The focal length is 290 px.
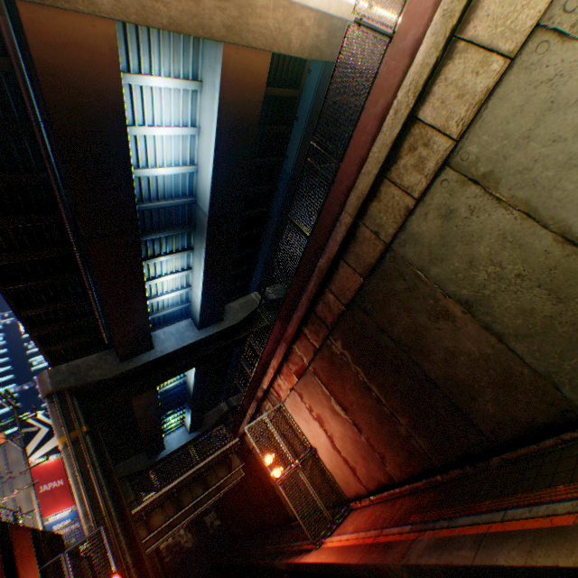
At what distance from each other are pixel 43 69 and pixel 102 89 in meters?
1.39

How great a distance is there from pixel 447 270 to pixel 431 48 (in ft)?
12.9

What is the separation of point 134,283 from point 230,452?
1376 cm

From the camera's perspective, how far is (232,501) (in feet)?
97.6

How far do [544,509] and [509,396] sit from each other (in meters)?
2.02

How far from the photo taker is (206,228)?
1542cm

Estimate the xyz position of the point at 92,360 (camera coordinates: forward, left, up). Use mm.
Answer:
(18578, 12627, -4616)

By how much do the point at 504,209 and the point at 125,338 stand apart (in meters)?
19.2

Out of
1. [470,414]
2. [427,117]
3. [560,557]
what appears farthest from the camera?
[470,414]

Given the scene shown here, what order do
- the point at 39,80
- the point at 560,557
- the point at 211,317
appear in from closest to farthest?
1. the point at 560,557
2. the point at 39,80
3. the point at 211,317

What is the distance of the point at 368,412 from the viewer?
924 centimetres

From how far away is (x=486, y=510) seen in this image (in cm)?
519

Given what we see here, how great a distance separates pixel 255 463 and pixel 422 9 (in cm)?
2307

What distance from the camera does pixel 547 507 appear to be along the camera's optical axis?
4.23m

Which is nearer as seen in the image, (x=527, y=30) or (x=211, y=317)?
(x=527, y=30)

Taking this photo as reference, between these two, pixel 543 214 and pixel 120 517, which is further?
pixel 120 517

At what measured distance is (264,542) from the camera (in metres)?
19.8

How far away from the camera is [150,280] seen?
17.4 meters

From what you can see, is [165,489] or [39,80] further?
[165,489]

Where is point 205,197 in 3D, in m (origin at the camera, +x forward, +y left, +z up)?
(14.40, 4.16, 4.57)

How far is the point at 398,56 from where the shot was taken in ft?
18.4

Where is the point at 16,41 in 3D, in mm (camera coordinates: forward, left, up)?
(7492, 7059, 6403)

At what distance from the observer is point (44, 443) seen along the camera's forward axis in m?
25.8
